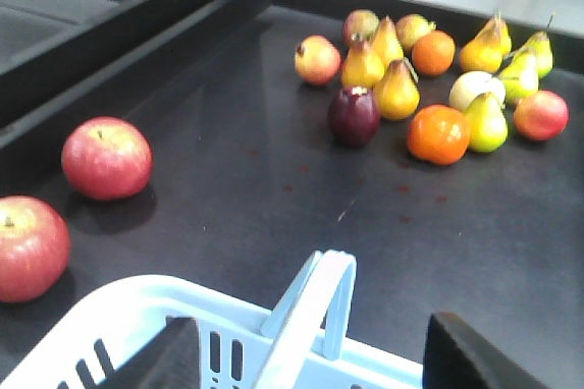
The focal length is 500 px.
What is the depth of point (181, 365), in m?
0.099
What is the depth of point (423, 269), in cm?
56.8
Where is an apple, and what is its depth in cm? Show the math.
Position in the image: (35, 238)
Edge pixels: (35, 198), (35, 297)
Span in the image = 297 - 198 = 99 px
True span ~ 9.4 cm
Distance from the camera = focal length * true span / span in the image = 500 * 9.4 / 99 = 47.5 cm
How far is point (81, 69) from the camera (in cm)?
77.9
